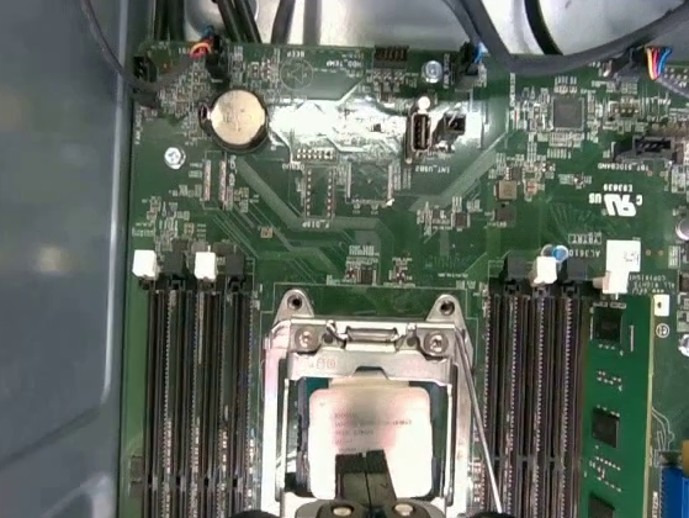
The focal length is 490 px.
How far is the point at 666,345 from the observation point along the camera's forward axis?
183mm

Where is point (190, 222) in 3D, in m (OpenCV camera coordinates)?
(-0.057, -0.013, 0.180)

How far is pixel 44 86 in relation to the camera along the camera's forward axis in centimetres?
13.1

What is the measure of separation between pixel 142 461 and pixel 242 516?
0.287ft

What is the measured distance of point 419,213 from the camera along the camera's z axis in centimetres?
18.2

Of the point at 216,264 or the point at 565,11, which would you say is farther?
the point at 565,11

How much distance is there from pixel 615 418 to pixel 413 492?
7.2 cm

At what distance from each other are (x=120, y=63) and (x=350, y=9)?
9.4cm

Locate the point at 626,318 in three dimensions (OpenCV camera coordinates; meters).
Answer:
(0.091, 0.019, 0.158)

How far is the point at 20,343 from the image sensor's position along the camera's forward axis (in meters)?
0.121

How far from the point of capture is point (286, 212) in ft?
0.594

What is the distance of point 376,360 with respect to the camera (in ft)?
0.565

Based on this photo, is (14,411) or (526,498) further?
(526,498)

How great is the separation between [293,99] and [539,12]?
0.329ft

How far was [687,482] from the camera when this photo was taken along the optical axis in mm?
171

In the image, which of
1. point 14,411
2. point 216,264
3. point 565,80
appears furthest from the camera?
point 565,80

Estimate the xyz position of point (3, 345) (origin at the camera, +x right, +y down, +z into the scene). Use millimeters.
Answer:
(-82, 21, 114)

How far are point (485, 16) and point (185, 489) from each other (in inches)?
7.39

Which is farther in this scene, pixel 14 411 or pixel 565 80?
pixel 565 80

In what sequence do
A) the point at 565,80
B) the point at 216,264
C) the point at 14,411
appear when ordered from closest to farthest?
the point at 14,411 < the point at 216,264 < the point at 565,80

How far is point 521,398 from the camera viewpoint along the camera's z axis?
0.581 ft

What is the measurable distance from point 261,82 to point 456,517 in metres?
0.176

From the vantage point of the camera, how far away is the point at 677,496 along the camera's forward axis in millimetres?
173
